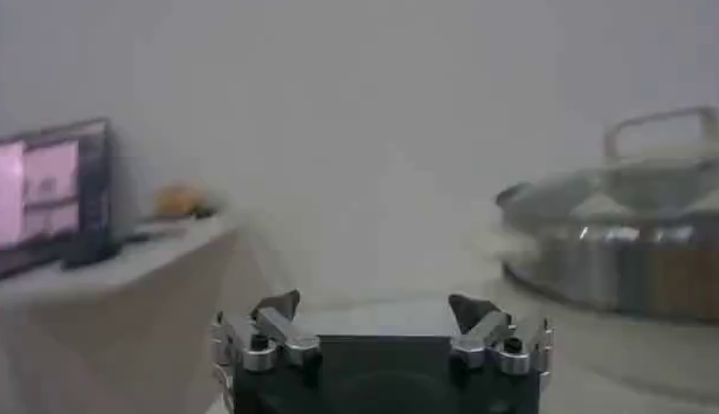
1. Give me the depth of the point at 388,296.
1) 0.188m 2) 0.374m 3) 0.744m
3) 0.744m
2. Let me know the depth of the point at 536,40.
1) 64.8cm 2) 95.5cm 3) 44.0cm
1) 64.8cm
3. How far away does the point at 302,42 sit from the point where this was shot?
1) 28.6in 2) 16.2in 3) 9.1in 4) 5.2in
1) 28.6in
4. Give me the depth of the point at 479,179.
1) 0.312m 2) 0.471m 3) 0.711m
3) 0.711m
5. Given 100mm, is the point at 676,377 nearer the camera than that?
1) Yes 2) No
2) No
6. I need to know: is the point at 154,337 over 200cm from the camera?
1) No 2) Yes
1) No
